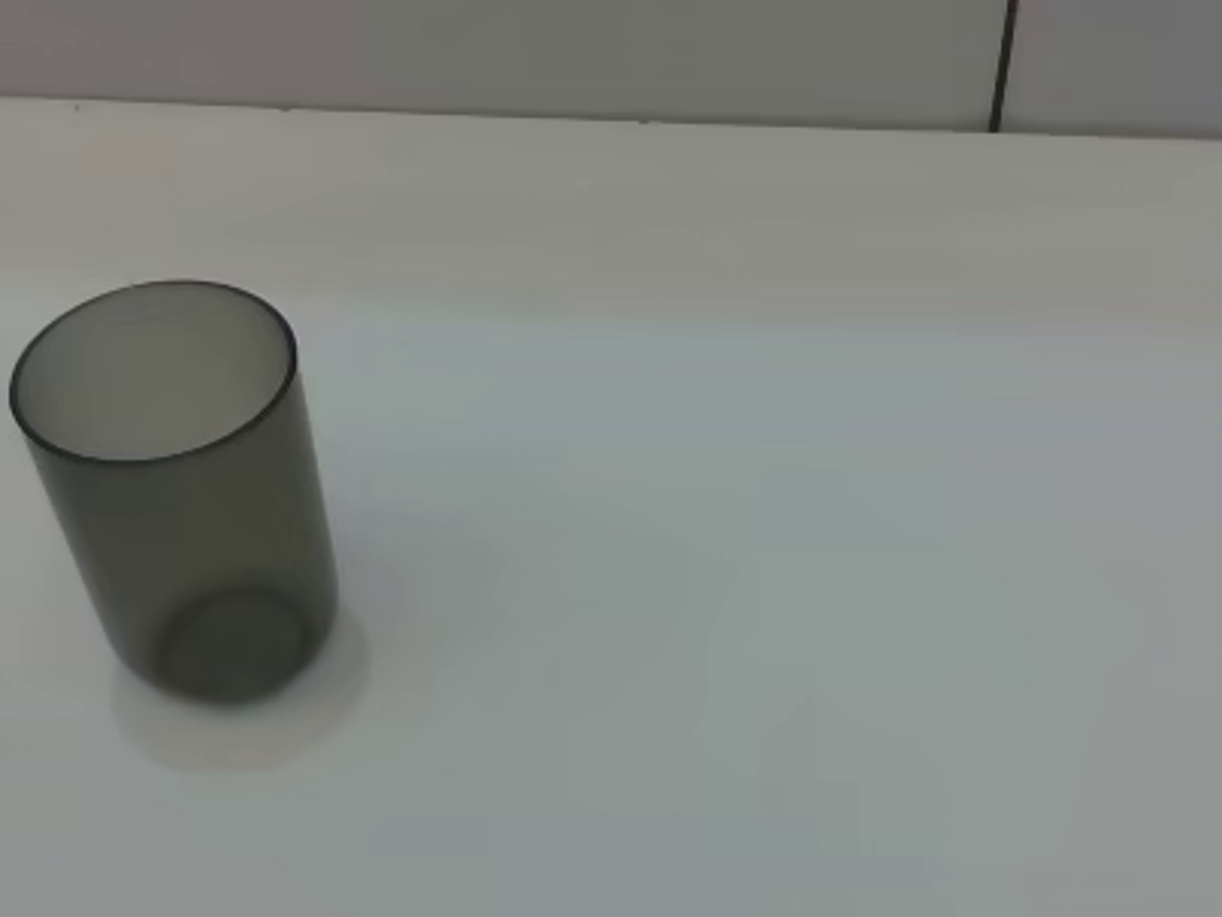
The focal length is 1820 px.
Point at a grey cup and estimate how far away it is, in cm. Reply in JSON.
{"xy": [158, 394], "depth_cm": 46.8}
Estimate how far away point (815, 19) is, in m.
0.623
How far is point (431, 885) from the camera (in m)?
0.442
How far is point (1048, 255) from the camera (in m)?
0.597
